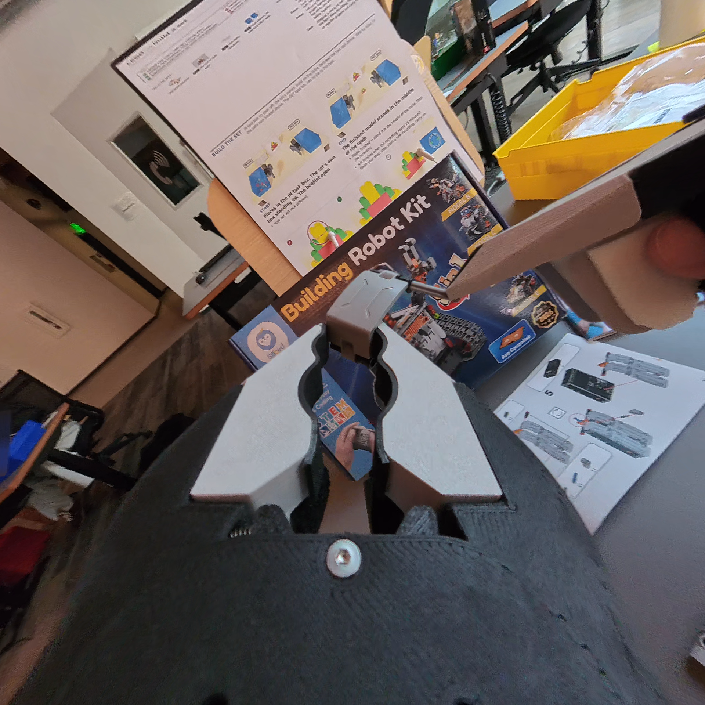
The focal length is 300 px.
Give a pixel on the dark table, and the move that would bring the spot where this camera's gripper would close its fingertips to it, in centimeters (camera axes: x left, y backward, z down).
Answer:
[648, 564], offset (-21.3, -5.9, 16.7)

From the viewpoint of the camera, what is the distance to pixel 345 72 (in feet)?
1.18

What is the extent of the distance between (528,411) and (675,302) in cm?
24.4

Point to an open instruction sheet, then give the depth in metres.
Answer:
[595,412], 0.287 metres

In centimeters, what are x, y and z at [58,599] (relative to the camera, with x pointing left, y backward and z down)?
(182.4, -183.6, 153.5)

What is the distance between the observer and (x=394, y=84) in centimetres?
37.1

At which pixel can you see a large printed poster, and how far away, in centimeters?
(305, 95), 35.4 centimeters

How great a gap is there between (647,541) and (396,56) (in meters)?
0.55

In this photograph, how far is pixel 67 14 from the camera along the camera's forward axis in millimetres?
2731

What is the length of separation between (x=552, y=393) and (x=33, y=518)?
12.622ft

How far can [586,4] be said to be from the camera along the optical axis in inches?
79.59

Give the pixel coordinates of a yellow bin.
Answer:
(564, 160)

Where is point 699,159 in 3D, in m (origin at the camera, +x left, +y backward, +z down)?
(-0.093, -0.080, -0.052)

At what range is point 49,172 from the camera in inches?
122.46

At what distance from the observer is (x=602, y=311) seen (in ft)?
0.38

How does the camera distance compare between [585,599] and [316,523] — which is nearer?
[585,599]

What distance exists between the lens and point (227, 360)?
9.133 ft

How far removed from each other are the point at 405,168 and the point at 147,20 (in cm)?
449.3

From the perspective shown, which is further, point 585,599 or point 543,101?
point 543,101

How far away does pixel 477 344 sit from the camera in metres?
0.34

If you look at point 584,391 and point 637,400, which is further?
point 584,391
